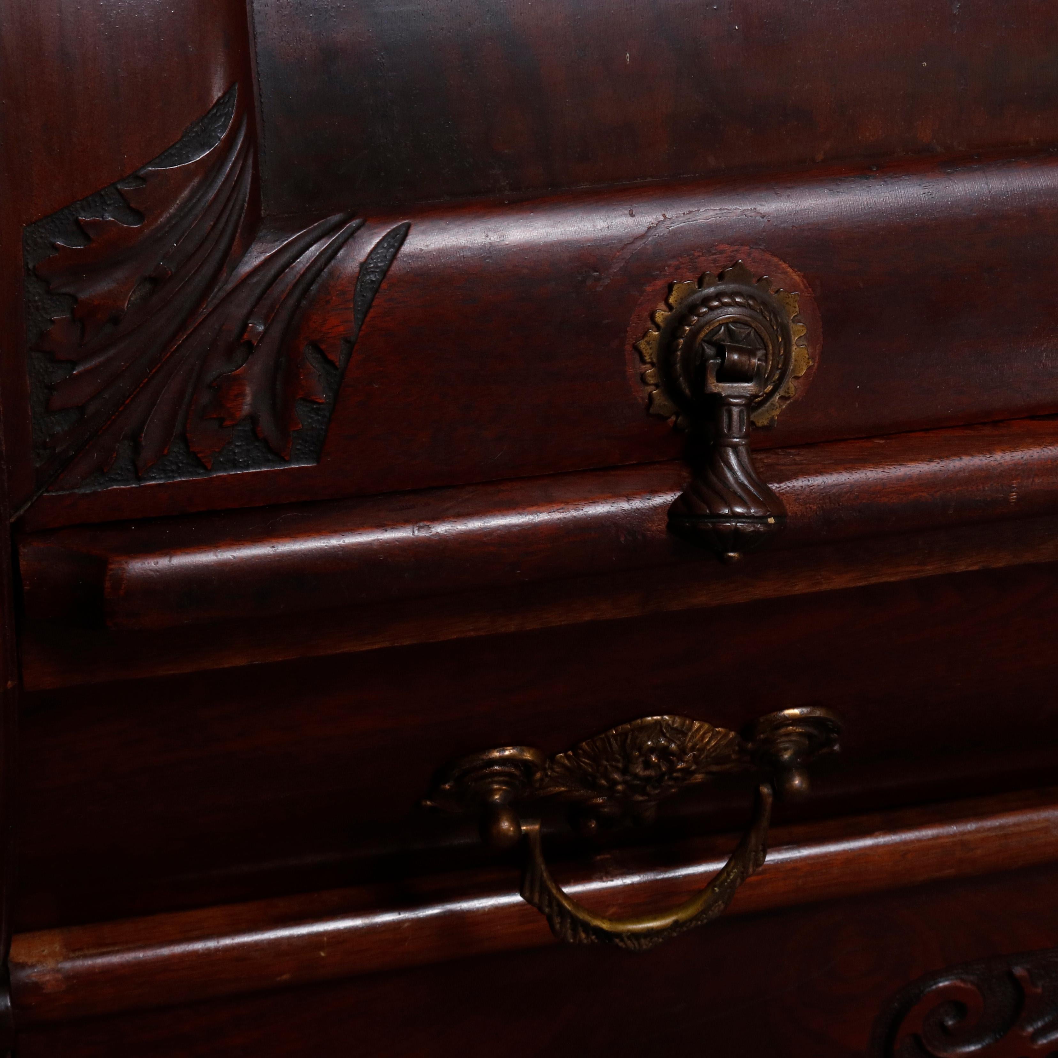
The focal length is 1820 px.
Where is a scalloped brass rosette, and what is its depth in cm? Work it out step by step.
Pixel: (702, 325)
Edges: (643, 361), (800, 321)
Size in pixels = √((800 − 643)² + (361 − 321)²) = 162 px
Actual size ≈ 3.7 cm
Distance from the camera = focal length × actual size ÷ size in pixels = 1820 × 3.7 ÷ 162 = 41.6 cm
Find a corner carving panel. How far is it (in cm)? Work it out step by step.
Pixel: (188, 321)
Edges: (36, 492), (338, 213)
Size in pixels = √((338 − 36)² + (492 − 213)²) = 411 px
Actual size ≈ 9.0 cm
Distance from the camera = focal length × actual size ÷ size in pixels = 1820 × 9.0 ÷ 411 = 39.9 cm
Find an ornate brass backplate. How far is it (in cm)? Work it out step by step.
Pixel: (631, 797)
Edges: (424, 803), (837, 746)
Size in pixels = √((837 − 424)² + (803 − 746)²) = 417 px
Actual size ≈ 10.4 cm
Distance from the camera = focal length × actual size ÷ size in pixels = 1820 × 10.4 ÷ 417 = 45.4 cm
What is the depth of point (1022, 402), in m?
0.442
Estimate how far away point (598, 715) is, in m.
0.457
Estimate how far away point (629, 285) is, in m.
0.416
